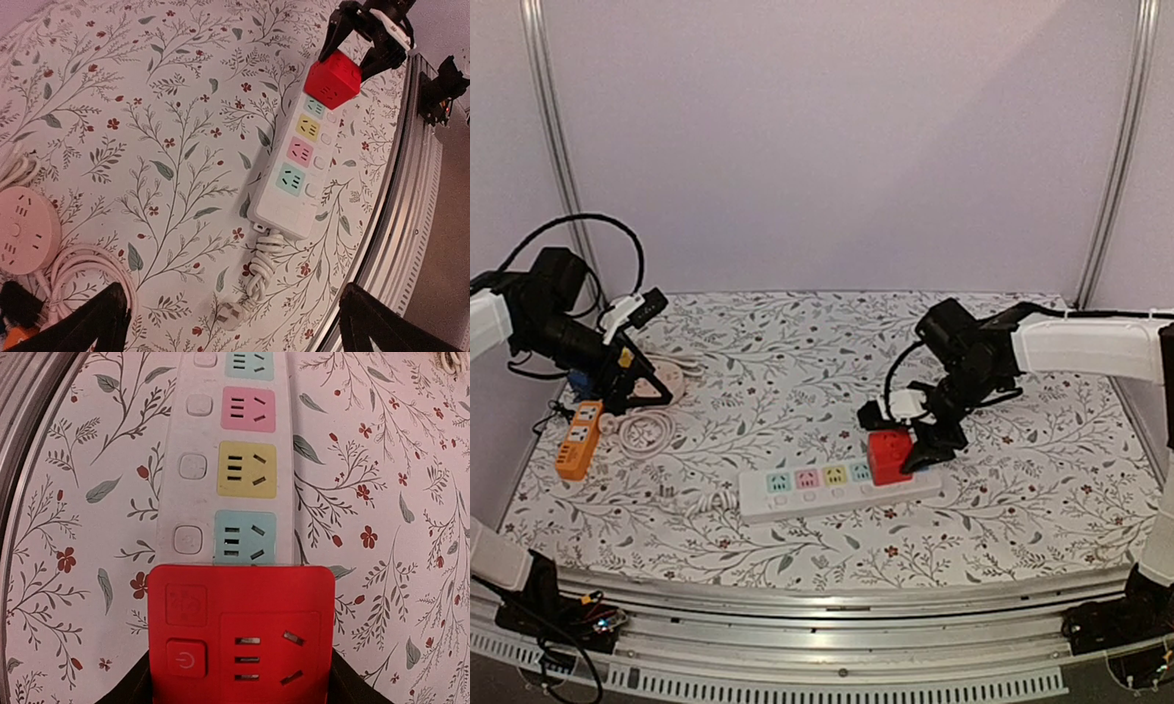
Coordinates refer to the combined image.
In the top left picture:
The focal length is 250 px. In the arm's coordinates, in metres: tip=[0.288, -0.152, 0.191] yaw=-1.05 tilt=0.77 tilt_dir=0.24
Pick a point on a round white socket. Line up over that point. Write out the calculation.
Round white socket: at (18, 231)
Where the gripper would land: (190, 266)
Gap right in the picture ≈ -0.199 m
Gap up in the picture ≈ 0.019 m
Picture right, in the arm's axes = (cos(yaw), sin(yaw)) = (cos(-1.05), sin(-1.05)) = (0.498, -0.867)
Picture up, in the arm's axes = (-sin(yaw), cos(yaw)) = (0.867, 0.498)
Move = gap right × picture right + gap up × picture up = -0.199 × (0.498, -0.867) + 0.019 × (0.867, 0.498) = (-0.083, 0.182) m
Goal = tip + move = (0.288, -0.152) + (-0.083, 0.182) = (0.205, 0.030) m
Length of the move = √((-0.083)² + 0.182²) = 0.200 m
Lined up already (within 0.02 m)? 0.200 ≥ 0.02, so no
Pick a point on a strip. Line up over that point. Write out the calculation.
Strip: at (316, 192)
Where the gripper would land: (190, 266)
Gap right in the picture ≈ 0.151 m
Gap up in the picture ≈ 0.089 m
Picture right, in the arm's axes = (cos(yaw), sin(yaw)) = (cos(-1.05), sin(-1.05)) = (0.498, -0.867)
Picture up, in the arm's axes = (-sin(yaw), cos(yaw)) = (0.867, 0.498)
Move = gap right × picture right + gap up × picture up = 0.151 × (0.498, -0.867) + 0.089 × (0.867, 0.498) = (0.152, -0.087) m
Goal = tip + move = (0.288, -0.152) + (0.152, -0.087) = (0.440, -0.239) m
Length of the move = √(0.152² + (-0.087)²) = 0.175 m
Lined up already (within 0.02 m)? 0.175 ≥ 0.02, so no
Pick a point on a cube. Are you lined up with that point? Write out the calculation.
Cube: at (332, 79)
Where the gripper would land: (190, 266)
Gap right in the picture ≈ 0.167 m
Gap up in the picture ≈ 0.231 m
Picture right, in the arm's axes = (cos(yaw), sin(yaw)) = (cos(-1.05), sin(-1.05)) = (0.498, -0.867)
Picture up, in the arm's axes = (-sin(yaw), cos(yaw)) = (0.867, 0.498)
Move = gap right × picture right + gap up × picture up = 0.167 × (0.498, -0.867) + 0.231 × (0.867, 0.498) = (0.283, -0.030) m
Goal = tip + move = (0.288, -0.152) + (0.283, -0.030) = (0.571, -0.182) m
Length of the move = √(0.283² + (-0.030)²) = 0.285 m
Lined up (within 0.02 m)? 0.285 ≥ 0.02, so no
